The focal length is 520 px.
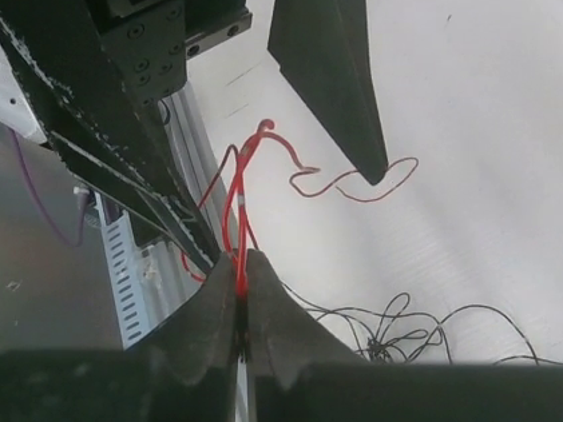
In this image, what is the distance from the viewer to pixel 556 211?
408 millimetres

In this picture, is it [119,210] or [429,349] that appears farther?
[119,210]

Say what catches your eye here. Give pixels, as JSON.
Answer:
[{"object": "thin dark red strand", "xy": [363, 200]}, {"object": "bright red cable", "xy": [244, 245]}]

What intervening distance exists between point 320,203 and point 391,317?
0.12m

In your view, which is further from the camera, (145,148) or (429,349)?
(429,349)

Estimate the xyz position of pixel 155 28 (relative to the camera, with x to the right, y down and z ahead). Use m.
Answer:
(-0.044, -0.063, 0.178)

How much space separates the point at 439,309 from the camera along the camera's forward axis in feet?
1.38

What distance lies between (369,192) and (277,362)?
413 millimetres

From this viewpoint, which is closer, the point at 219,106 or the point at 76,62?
the point at 76,62

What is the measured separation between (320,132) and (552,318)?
10.18 inches

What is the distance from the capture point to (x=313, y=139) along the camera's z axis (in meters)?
0.52

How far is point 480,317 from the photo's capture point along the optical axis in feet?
1.33

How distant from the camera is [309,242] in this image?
1.600 feet

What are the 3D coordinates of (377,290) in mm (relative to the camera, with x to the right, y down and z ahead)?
(80, 67, 446)

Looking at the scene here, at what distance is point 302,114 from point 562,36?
0.772 ft

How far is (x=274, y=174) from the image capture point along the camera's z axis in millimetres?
529

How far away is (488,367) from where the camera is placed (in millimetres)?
35

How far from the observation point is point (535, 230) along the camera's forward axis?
410 millimetres
